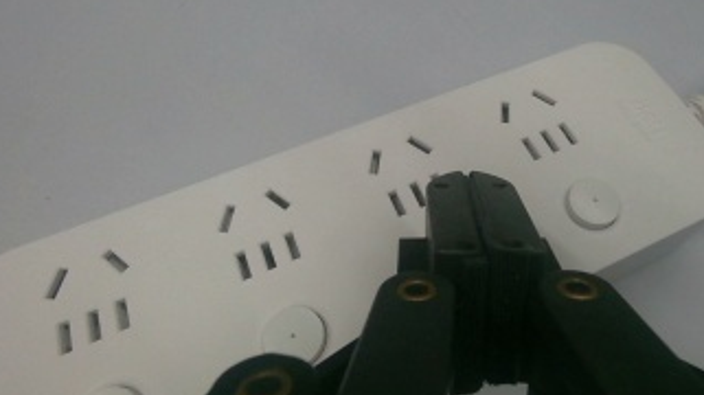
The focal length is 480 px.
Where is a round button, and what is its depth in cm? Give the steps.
Position in the image: (591, 202)
Endpoints: (566, 204), (619, 204)
Span in pixels = 619 - 566 = 53 px
True span ~ 1.5 cm
Distance = focal length * true span / span in pixels = 480 * 1.5 / 53 = 13.6 cm
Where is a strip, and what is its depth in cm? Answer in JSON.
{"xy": [312, 249], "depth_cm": 12.2}
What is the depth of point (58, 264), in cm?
11.8
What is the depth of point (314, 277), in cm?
11.9
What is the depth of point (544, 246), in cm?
8.3
